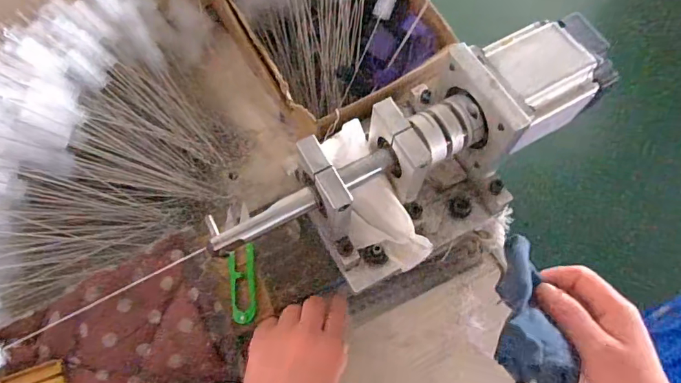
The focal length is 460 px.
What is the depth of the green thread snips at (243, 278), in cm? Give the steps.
Edge pixels: (245, 246), (250, 325)
Actual size ≈ 7.3 cm
Size in pixels = √((250 - 245)² + (325 - 246)²) = 79 px
Depth = focal length · actual size / size in pixels = 460 · 7.3 / 79 = 42.5 cm
